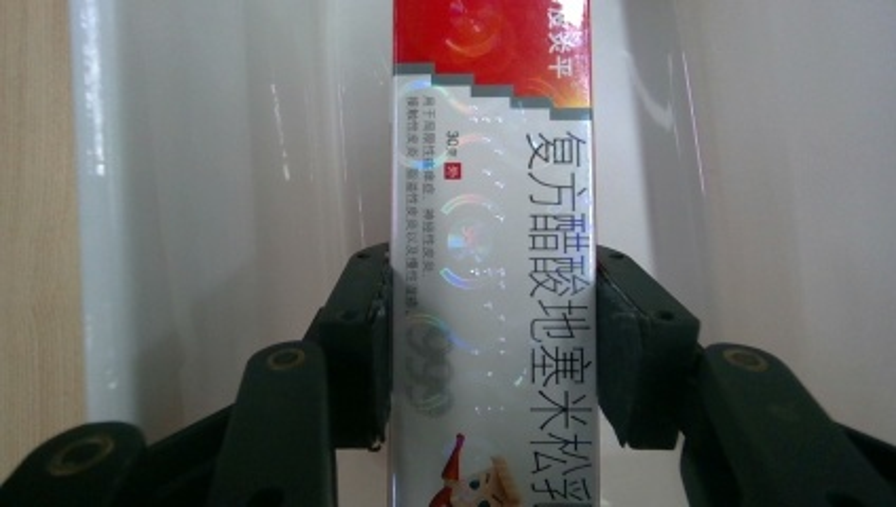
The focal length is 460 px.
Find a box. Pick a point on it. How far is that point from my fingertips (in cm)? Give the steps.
Where the fingertips would meet: pixel (483, 279), depth ~ 11.2 cm
Box: pixel (493, 432), depth ~ 8.5 cm
Forward = object depth - fingertip depth = 8.5 - 11.2 = -2.7 cm
Right of the fingertips ~ 0.0 cm
Down from the fingertips ~ 2.7 cm
Total distance = sqrt(forward**2 + right**2 + down**2) = sqrt((-2.7)**2 + 0.0**2 + 2.7**2) = 3.8 cm
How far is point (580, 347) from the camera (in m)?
0.087
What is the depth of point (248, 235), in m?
0.192
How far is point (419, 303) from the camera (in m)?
0.088
